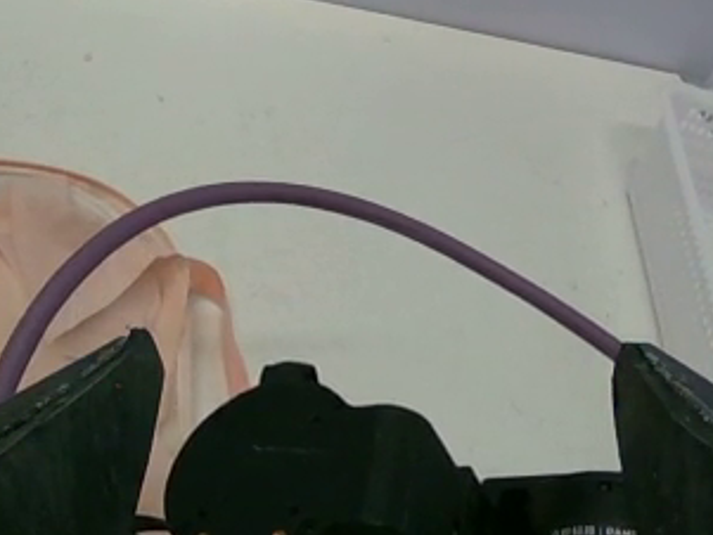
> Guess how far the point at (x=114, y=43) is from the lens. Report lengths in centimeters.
68.9 centimeters
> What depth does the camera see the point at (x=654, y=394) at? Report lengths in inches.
4.9 inches
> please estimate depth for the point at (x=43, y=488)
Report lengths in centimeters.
10.9 centimeters
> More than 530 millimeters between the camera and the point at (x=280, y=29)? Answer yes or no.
Yes
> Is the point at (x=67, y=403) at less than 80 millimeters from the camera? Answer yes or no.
No
